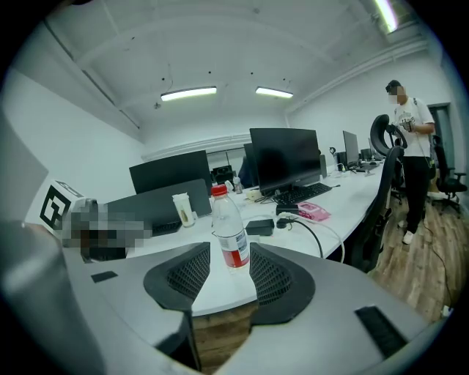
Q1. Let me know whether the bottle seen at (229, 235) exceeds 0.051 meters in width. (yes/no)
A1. yes

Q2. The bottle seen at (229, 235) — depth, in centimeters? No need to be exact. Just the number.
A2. 21

